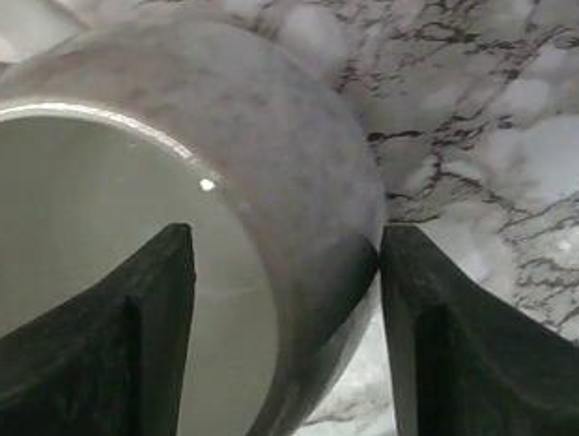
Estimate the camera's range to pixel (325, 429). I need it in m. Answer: 0.222 m.
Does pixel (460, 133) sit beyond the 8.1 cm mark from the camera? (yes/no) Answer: Yes.
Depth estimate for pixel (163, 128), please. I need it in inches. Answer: 4.5 in.
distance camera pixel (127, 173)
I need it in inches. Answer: 7.4 in.
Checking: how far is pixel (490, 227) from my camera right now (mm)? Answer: 194 mm.
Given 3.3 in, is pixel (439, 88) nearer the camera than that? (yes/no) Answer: No.
